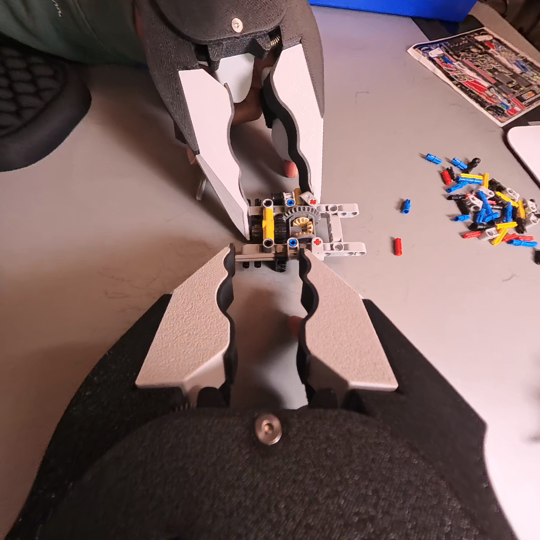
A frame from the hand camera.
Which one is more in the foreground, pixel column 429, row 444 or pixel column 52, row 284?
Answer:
Looks like pixel column 429, row 444.
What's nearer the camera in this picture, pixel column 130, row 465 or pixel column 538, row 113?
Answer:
Closer: pixel column 130, row 465
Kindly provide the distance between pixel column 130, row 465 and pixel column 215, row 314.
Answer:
They're about 46 mm apart.
